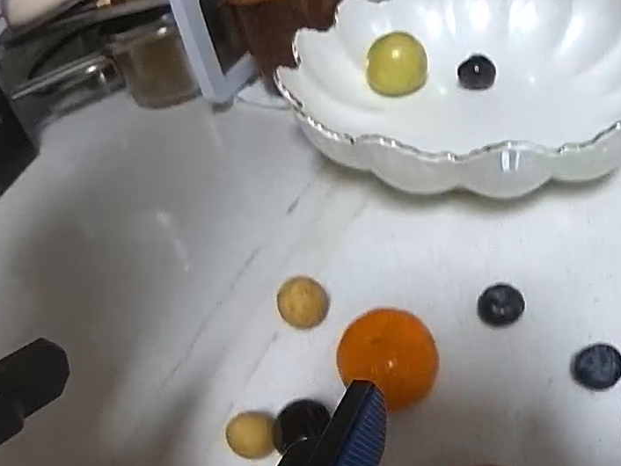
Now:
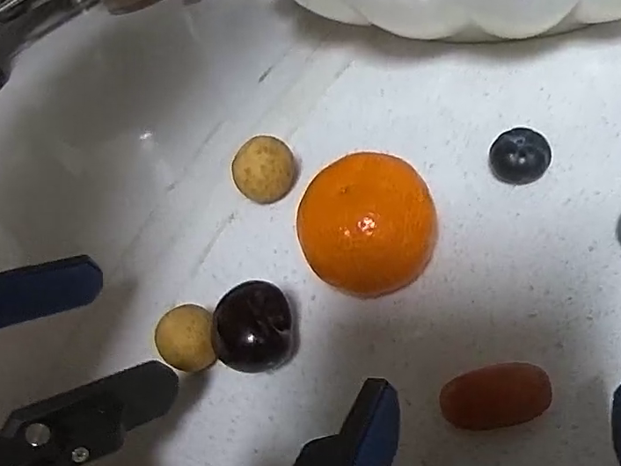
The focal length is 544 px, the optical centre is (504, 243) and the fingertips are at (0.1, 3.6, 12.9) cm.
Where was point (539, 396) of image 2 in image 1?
out of view
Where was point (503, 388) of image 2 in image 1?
out of view
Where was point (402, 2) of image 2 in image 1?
[410, 172]
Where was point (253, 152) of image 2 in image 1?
[296, 292]
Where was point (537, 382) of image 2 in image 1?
out of view
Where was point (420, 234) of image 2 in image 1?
[427, 372]
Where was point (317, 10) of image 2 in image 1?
[338, 160]
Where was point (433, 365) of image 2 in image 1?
[435, 463]
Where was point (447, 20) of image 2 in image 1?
[446, 184]
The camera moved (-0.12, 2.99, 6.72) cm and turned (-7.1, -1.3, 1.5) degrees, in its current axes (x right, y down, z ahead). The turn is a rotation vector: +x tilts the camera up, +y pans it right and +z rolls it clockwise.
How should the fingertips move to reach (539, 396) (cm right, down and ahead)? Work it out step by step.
Match in image 1: out of view, so can't triangulate
Estimated depth ≈ 13.8 cm
Right of the camera = (x - centre x) · depth / focal length = (539 - 504) · 13.8 / 544 = 0.9 cm
Down from the camera = (y - centre y) · depth / focal length = (396 - 243) · 13.8 / 544 = 3.9 cm
From the fingertips = (right, down, depth) - fingertips = (0.9, 3.9, 13.8) - (0.1, 3.6, 12.9) = (0.8, 0.3, 0.9) cm
Is that point where the fingertips would close? maybe
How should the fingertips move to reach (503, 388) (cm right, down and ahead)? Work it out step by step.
Match in image 1: out of view, so can't triangulate
Estimated depth ≈ 13.8 cm
Right of the camera = (x - centre x) · depth / focal length = (503 - 504) · 13.8 / 544 = 0.0 cm
Down from the camera = (y - centre y) · depth / focal length = (388 - 243) · 13.8 / 544 = 3.7 cm
From the fingertips = (right, down, depth) - fingertips = (0.0, 3.7, 13.8) - (0.1, 3.6, 12.9) = (-0.1, 0.1, 0.9) cm
Is that point where the fingertips would close? maybe
